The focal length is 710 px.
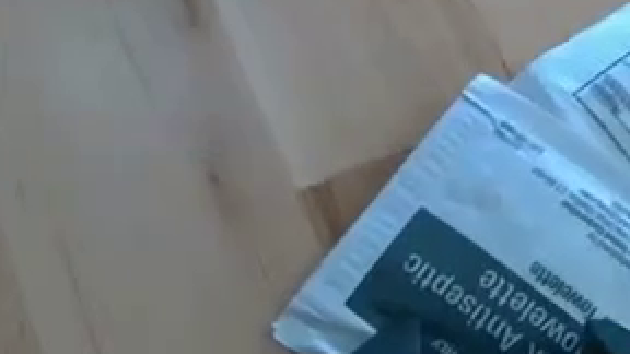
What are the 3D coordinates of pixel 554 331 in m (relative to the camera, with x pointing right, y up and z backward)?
(0.037, -0.024, -0.105)

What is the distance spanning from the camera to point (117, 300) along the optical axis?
0.112m

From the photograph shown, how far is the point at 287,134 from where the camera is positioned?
12.1cm

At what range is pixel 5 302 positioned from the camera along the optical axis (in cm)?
11.2

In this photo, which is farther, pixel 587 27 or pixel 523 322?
pixel 587 27

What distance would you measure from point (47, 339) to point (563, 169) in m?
0.084

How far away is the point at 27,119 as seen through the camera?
0.123 meters

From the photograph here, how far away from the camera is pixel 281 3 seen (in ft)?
0.426

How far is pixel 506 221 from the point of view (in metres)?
0.112

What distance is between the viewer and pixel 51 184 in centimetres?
11.9

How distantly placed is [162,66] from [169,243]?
31mm

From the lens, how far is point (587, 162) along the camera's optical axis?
0.380 feet

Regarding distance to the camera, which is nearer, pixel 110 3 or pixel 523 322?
pixel 523 322

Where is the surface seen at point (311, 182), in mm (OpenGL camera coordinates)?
(0, -1, -118)

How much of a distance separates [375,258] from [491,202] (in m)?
0.021

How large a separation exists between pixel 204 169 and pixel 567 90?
0.063 metres

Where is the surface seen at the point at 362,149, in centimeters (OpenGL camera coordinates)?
(0.8, 0.4, -11.9)

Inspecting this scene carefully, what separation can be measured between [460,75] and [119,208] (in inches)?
2.38

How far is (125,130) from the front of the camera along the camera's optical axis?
0.122m

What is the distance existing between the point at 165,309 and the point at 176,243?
1.0 cm
